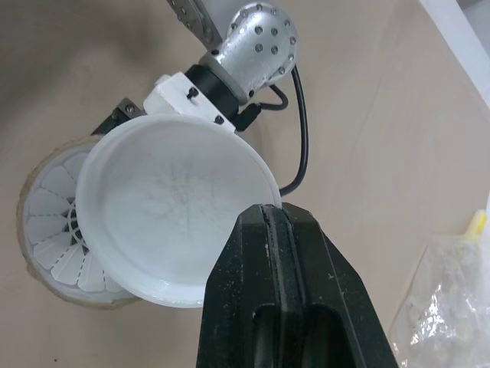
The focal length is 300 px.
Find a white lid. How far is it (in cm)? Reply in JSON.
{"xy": [165, 185], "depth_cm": 11.2}
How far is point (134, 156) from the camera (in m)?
0.103
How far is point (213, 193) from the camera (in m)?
0.115
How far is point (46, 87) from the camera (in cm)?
21.2
